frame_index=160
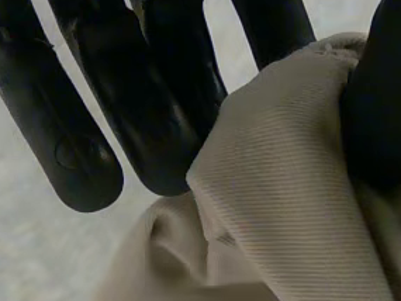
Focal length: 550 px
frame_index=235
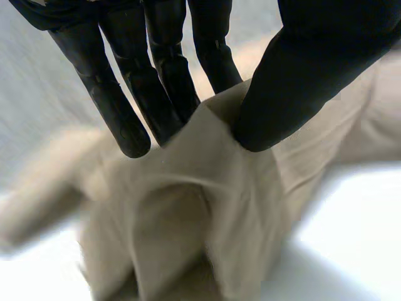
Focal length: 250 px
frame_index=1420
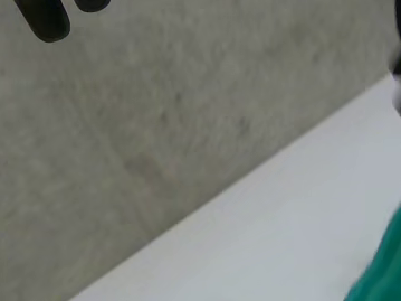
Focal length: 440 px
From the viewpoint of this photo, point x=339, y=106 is 32.1 inches away.
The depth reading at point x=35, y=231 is 23.7 inches.
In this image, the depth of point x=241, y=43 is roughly 28.9 inches.
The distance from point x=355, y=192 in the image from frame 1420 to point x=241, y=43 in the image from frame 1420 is 14.7 inches.
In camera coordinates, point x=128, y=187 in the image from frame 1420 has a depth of 25.7 inches.
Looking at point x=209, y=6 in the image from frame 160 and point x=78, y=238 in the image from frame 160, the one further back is point x=209, y=6 in the image from frame 160.
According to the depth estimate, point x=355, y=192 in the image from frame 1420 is 17.8 inches from the camera.
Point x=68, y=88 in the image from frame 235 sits 23.2 inches from the camera.
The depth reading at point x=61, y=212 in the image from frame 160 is 25.3 inches.
